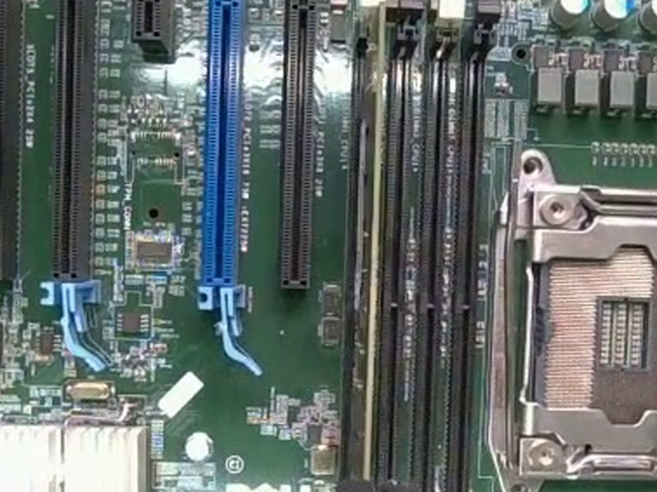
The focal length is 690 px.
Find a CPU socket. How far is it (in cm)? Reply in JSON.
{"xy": [619, 285], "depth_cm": 19.7}
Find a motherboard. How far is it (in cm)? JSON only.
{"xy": [419, 192], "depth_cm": 19.5}
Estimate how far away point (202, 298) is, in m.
0.183
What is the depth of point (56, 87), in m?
0.185
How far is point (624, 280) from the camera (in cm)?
19.7
